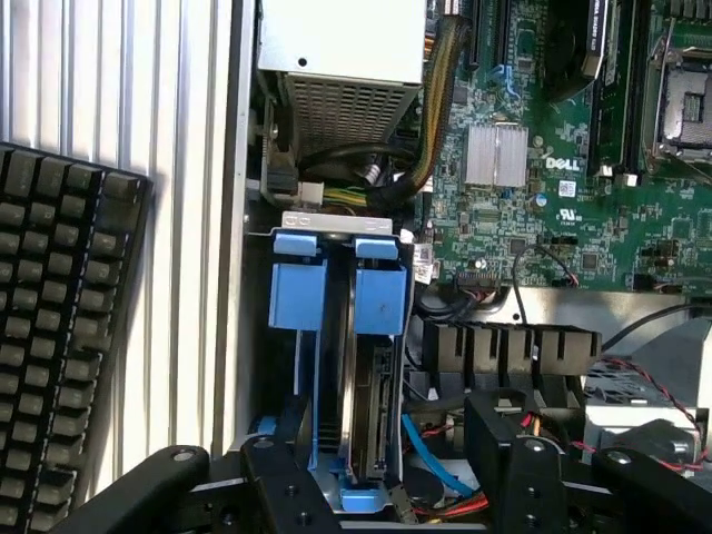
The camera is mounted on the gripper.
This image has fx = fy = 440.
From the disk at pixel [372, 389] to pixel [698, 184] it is 12.7 inches.
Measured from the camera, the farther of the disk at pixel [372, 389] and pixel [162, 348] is pixel [162, 348].
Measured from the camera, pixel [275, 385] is 8.7 inches away.
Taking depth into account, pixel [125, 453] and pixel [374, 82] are 13.0 inches apart.
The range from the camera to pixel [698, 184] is 13.2 inches.
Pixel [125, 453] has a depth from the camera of 13.2 inches.
